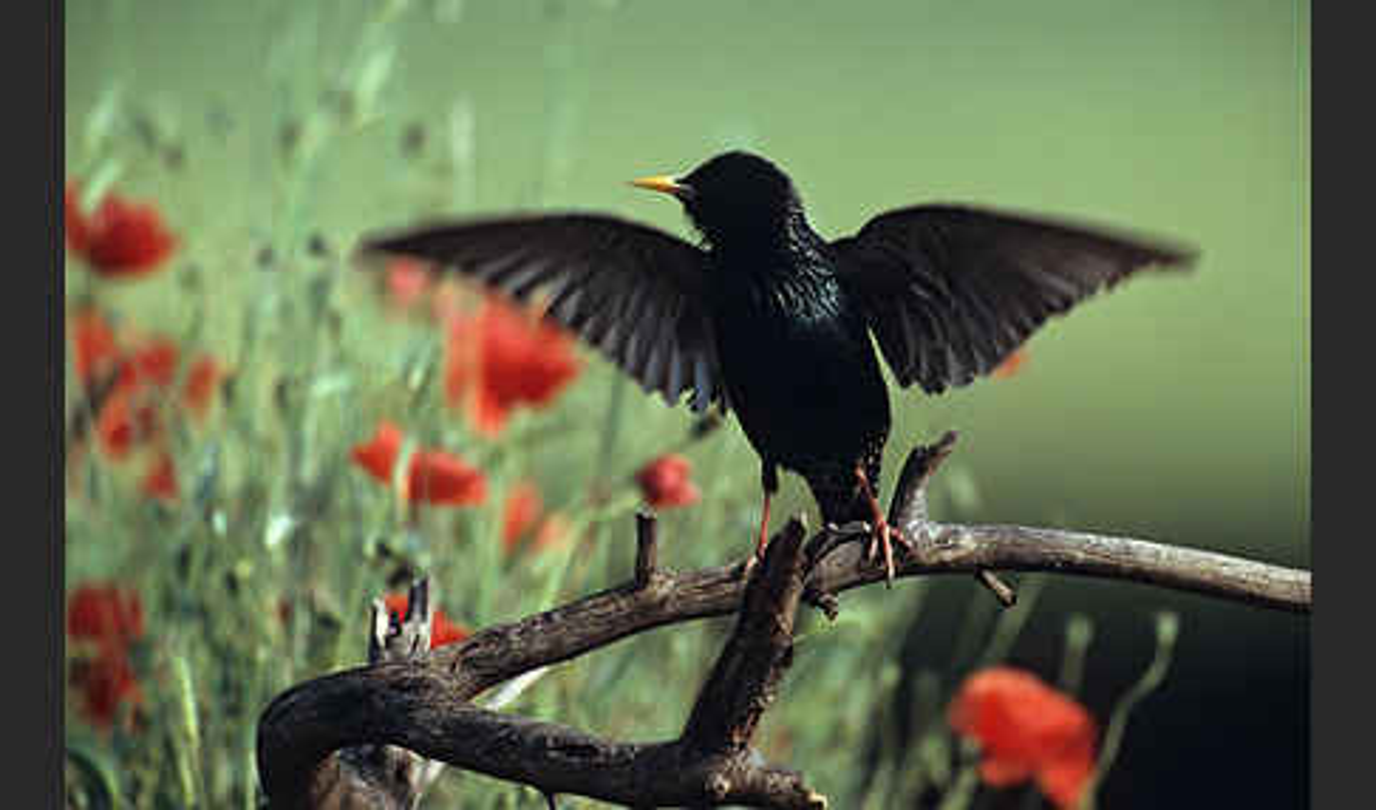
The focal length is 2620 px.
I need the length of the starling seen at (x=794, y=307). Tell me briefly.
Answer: It comes to about 340 mm.
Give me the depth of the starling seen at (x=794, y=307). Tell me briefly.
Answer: 1072 mm from the camera.
